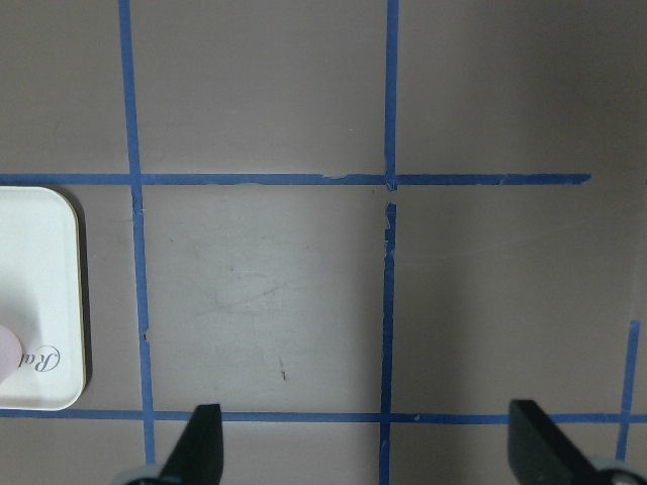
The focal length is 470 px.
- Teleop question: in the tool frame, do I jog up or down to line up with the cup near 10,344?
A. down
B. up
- A
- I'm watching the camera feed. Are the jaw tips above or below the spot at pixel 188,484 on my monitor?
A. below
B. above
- B
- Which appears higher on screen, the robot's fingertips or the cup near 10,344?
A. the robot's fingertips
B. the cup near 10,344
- B
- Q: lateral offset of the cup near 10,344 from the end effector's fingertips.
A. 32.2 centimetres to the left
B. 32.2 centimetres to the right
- A
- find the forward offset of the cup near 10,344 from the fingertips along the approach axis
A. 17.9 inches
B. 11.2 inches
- B
